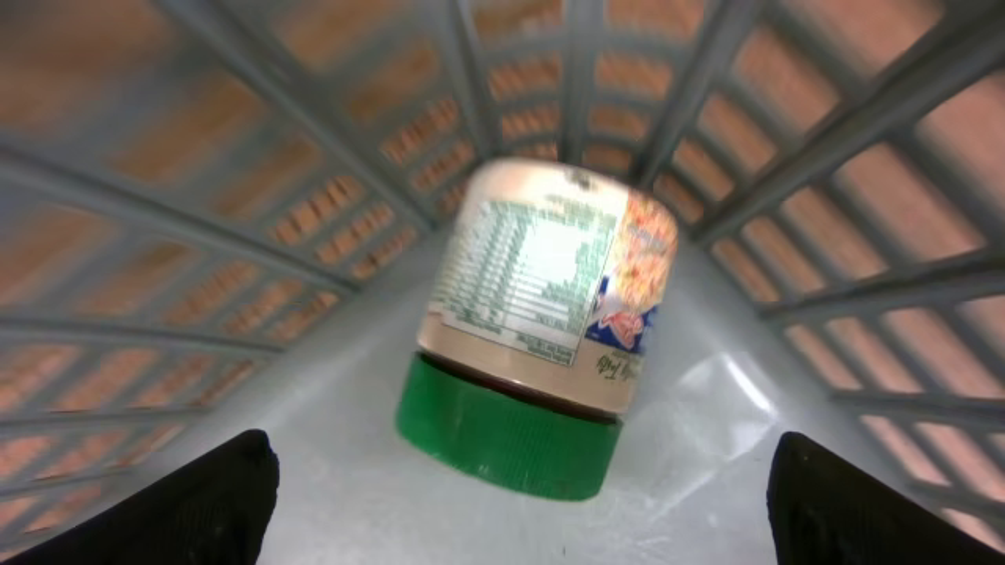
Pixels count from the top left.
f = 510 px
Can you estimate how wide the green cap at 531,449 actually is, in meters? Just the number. 0.021
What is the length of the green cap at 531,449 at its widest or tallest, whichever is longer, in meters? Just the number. 0.060
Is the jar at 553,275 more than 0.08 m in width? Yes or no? No
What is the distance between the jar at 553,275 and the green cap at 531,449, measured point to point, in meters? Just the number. 0.044
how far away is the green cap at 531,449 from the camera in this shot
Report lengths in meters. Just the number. 0.127
